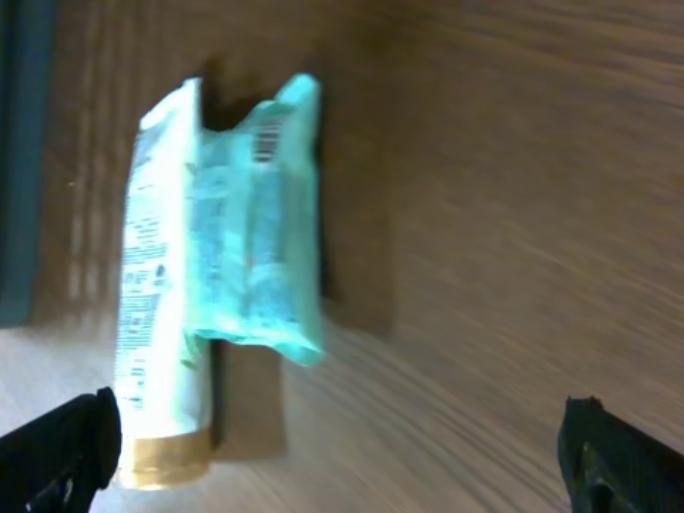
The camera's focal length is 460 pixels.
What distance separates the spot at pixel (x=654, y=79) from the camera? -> About 15.9 cm.
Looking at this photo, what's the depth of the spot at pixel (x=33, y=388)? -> About 37.7 cm.
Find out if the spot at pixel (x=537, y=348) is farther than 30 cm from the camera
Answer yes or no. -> No.
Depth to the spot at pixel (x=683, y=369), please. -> About 15.3 cm.
